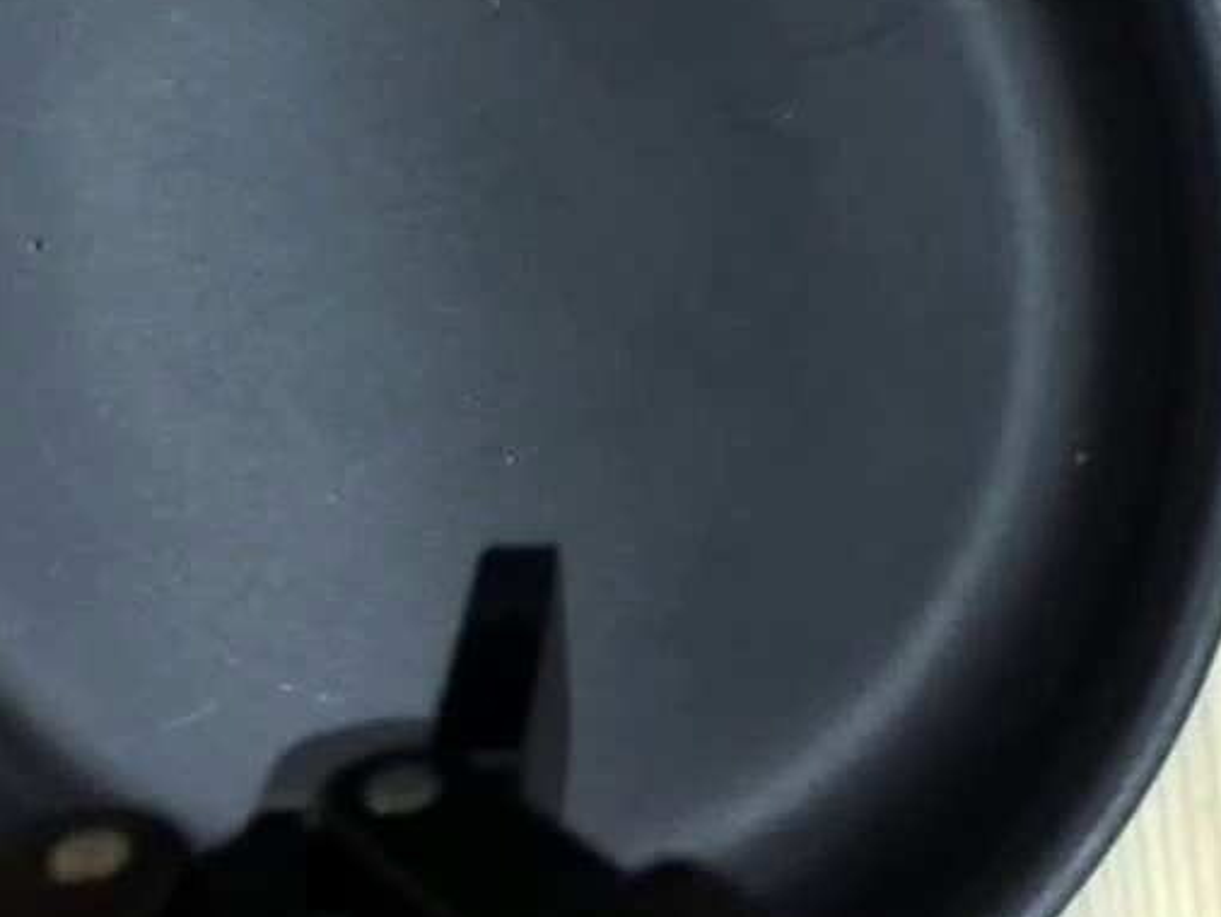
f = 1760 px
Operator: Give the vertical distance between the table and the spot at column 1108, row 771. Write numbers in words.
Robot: Two inches
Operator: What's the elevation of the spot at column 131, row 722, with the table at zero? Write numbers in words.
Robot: Zero inches
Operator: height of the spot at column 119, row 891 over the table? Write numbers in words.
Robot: Eight inches
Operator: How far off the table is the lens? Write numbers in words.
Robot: Twelve inches
